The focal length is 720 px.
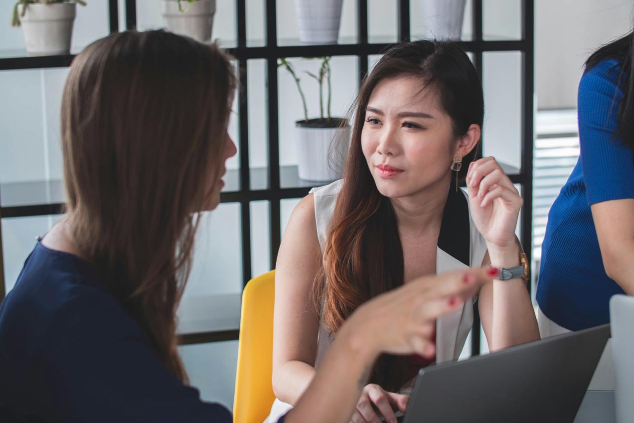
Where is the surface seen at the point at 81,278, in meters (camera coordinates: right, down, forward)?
(-0.30, 0.09, 0.93)

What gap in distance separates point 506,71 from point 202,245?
4.53 ft

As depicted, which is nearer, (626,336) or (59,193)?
(626,336)

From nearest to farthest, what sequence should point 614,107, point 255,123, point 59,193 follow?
point 614,107
point 59,193
point 255,123

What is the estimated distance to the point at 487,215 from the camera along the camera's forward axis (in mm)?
1559

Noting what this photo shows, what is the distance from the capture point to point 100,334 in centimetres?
87

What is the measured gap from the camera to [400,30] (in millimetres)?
2322

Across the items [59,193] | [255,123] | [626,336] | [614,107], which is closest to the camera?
[626,336]

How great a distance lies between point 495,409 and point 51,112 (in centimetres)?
201

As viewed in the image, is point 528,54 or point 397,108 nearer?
point 397,108

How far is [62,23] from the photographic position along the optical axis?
214cm

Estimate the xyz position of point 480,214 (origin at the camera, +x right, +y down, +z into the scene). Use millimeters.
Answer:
(355, 7, 1555)

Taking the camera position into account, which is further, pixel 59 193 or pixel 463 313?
pixel 59 193

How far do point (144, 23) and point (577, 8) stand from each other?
1842mm

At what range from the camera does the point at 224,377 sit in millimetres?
2844

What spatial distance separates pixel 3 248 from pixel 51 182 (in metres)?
0.29

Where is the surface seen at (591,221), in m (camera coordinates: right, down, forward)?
(0.63, 0.02, 1.64)

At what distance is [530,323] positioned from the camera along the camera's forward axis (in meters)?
1.54

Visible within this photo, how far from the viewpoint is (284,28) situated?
2.71 meters

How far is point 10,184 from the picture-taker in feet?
7.95

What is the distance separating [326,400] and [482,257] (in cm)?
93

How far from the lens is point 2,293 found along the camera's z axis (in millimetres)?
2199

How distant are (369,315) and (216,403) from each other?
29 cm
